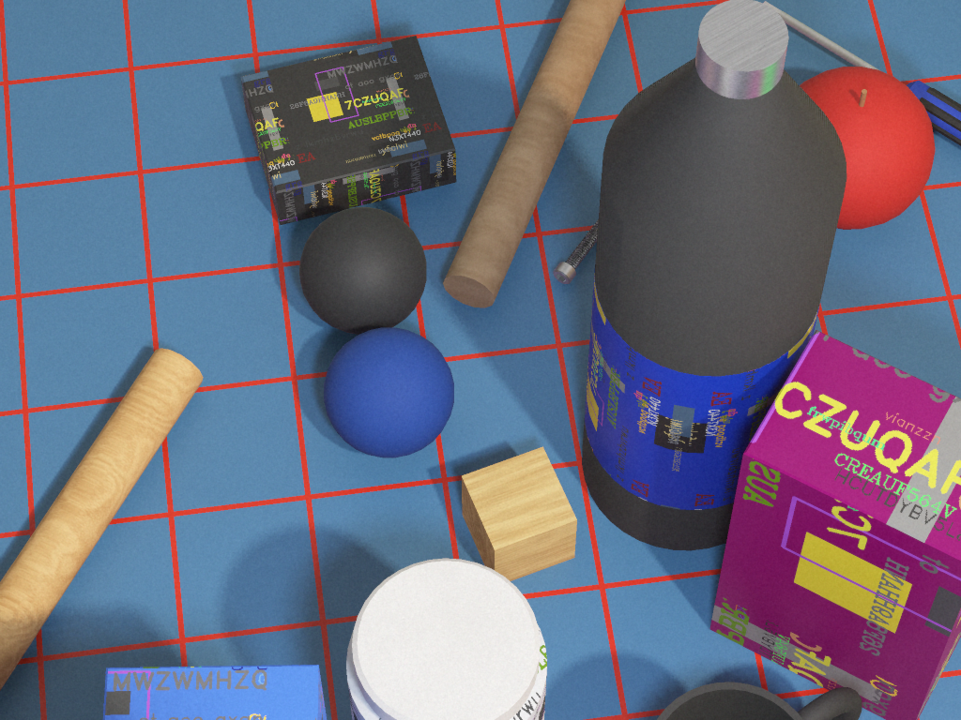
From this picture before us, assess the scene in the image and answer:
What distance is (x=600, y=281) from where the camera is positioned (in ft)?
3.202

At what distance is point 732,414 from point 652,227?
0.403 ft

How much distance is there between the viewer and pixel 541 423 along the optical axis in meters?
1.138

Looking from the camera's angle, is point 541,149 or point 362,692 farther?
point 541,149

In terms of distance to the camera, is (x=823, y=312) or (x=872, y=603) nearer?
(x=872, y=603)

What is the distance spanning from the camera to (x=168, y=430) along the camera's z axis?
3.680ft

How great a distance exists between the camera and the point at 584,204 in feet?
3.917

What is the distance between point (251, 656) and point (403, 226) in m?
0.201

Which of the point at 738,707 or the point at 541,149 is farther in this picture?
the point at 541,149

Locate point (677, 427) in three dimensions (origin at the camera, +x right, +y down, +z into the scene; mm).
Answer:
(77, 27, 1011)

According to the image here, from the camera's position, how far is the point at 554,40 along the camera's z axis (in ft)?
3.987

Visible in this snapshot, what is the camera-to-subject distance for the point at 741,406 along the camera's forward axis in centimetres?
99.7

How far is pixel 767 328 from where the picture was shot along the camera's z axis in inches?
37.31

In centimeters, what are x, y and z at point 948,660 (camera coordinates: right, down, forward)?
(19.6, 12.6, 107.7)

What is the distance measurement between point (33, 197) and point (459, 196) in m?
0.198

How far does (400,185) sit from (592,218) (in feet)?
0.297

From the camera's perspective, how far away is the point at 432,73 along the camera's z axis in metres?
1.231
